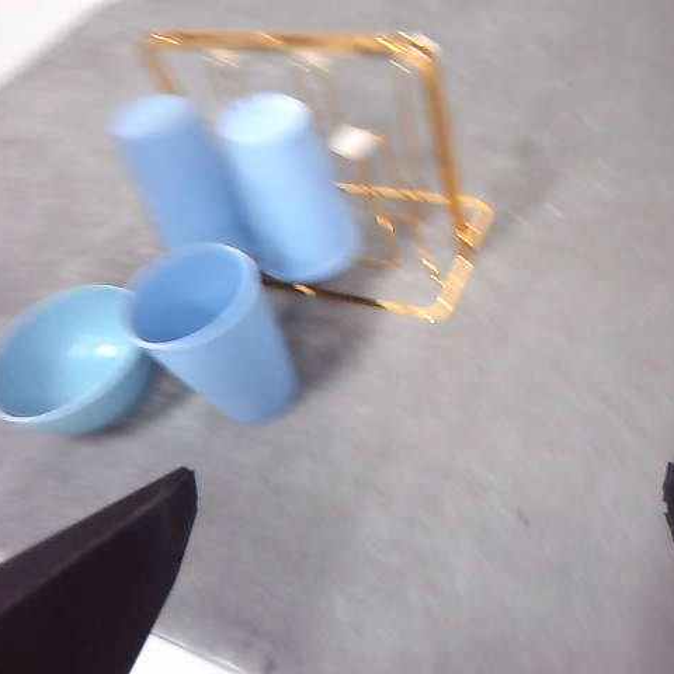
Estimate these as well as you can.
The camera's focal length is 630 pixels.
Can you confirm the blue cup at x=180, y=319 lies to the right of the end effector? No.
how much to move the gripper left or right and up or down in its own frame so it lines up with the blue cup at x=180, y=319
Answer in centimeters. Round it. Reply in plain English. The sideways and vertical offset from the gripper's axis to the blue cup at x=180, y=319 is 16 centimeters left and 7 centimeters down.
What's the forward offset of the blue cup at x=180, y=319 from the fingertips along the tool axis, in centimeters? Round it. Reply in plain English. The forward offset of the blue cup at x=180, y=319 from the gripper's fingertips along the gripper's axis is 28 centimeters.
